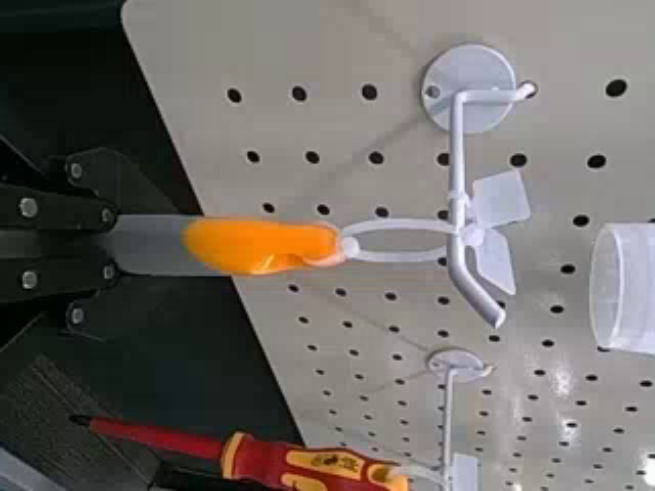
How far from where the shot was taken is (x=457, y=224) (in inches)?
4.21

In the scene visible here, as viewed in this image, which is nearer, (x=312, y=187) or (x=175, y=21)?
(x=175, y=21)

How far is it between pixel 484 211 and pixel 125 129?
0.654 ft

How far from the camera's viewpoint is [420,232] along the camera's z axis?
21.0cm

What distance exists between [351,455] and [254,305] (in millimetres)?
107

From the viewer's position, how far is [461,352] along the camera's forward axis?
259mm

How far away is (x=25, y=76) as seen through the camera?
0.763ft

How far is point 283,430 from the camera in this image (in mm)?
458

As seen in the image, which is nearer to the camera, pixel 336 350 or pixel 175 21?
pixel 175 21

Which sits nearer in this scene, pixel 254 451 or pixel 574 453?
pixel 254 451

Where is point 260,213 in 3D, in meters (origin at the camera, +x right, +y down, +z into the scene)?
(-0.033, -0.016, 0.231)

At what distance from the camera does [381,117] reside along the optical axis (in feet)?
0.58

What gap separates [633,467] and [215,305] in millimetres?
327

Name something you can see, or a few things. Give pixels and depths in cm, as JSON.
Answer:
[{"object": "orange handle", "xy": [254, 246], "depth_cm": 11.6}, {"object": "white hook", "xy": [459, 150], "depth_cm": 12.9}]

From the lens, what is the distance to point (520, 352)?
0.25m

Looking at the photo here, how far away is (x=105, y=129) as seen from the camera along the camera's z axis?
24.1 cm

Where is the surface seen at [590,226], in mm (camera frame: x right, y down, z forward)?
(114, -8, 183)

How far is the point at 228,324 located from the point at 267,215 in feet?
0.46
